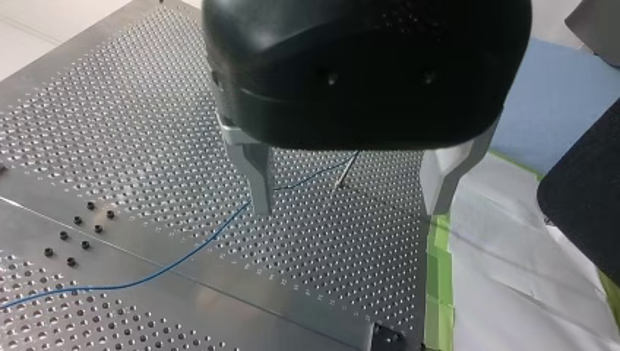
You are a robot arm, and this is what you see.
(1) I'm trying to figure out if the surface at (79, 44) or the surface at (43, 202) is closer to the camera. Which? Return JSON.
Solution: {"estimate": "surface at (43, 202)"}
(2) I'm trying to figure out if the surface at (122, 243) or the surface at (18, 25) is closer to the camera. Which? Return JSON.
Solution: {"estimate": "surface at (122, 243)"}
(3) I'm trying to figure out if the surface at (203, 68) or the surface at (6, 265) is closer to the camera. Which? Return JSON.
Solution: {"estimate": "surface at (6, 265)"}
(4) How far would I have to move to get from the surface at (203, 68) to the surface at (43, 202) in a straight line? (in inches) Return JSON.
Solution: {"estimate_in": 18.4}
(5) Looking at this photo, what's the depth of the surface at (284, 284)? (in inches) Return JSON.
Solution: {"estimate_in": 26.1}
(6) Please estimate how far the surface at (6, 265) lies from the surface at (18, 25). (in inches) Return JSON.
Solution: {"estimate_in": 70.0}
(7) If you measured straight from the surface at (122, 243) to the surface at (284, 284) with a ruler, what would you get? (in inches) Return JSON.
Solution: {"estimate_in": 9.2}
